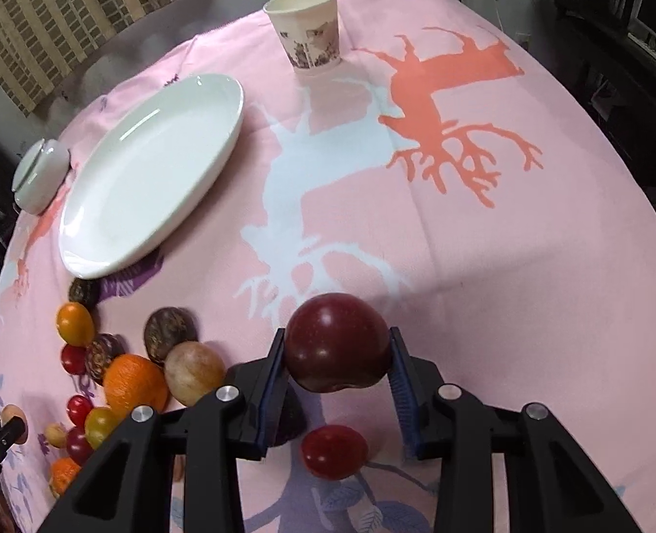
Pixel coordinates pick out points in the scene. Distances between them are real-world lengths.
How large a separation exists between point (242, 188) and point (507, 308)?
0.205m

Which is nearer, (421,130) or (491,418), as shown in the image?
(491,418)

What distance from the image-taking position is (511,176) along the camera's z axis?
16.4cm

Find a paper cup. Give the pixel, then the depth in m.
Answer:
(308, 30), 0.212 m

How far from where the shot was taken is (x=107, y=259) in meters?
0.230

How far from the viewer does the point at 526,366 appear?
0.129 meters

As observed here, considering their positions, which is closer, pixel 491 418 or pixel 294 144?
pixel 491 418

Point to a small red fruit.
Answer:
[334, 452]

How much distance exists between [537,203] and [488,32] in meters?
0.249

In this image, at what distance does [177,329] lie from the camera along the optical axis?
0.174m

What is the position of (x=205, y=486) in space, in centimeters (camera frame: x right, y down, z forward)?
(-2.5, 4.4, 4.5)

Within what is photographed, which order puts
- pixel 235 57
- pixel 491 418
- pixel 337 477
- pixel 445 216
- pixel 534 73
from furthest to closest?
pixel 235 57, pixel 534 73, pixel 445 216, pixel 337 477, pixel 491 418

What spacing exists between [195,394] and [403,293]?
0.429ft

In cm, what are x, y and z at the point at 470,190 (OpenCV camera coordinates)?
(9.0, -4.8, 17.0)

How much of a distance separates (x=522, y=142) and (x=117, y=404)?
33.1cm

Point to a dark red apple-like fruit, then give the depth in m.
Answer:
(337, 340), 0.094 m

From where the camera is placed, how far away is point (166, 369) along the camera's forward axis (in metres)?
0.151

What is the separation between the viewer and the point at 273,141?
0.238m

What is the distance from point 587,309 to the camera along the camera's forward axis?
12.5 centimetres

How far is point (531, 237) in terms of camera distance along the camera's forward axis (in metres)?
0.149
